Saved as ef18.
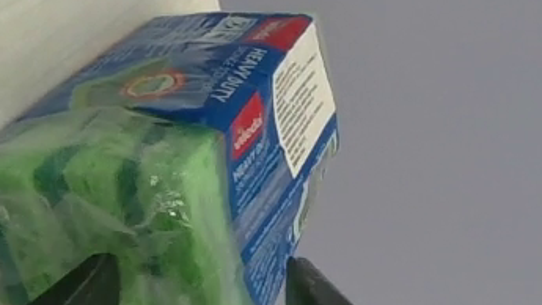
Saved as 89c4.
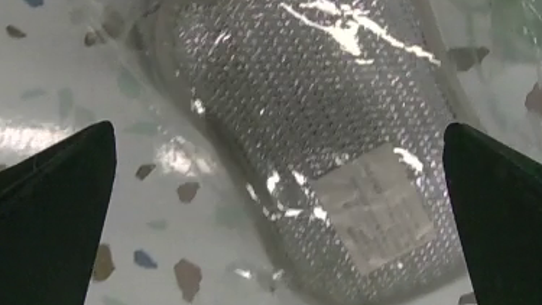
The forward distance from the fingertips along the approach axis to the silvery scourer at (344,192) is 0.009 m.
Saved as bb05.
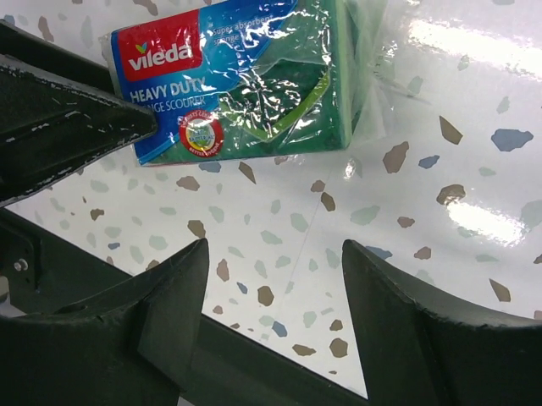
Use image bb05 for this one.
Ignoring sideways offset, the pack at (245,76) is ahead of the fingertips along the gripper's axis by 0.061 m.
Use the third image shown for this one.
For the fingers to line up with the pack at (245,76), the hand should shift 0.013 m to the left.
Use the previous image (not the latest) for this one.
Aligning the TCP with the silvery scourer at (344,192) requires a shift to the right.
